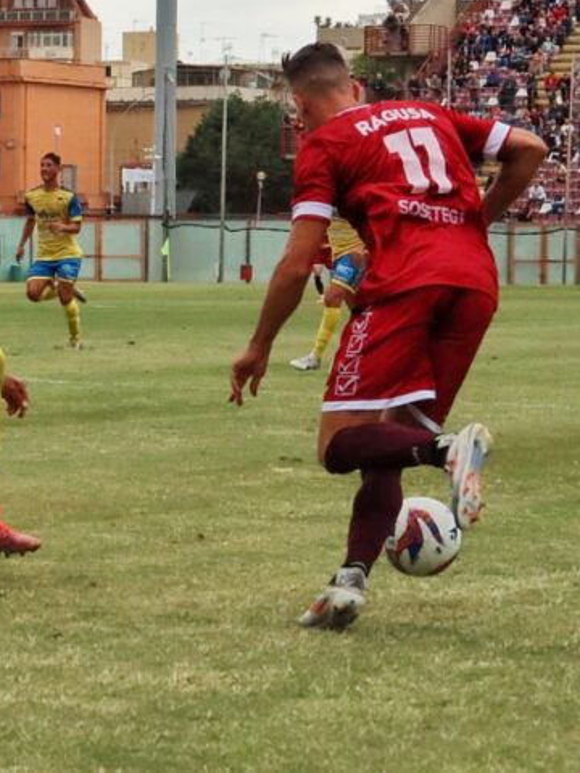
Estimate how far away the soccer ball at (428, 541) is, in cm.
767.2
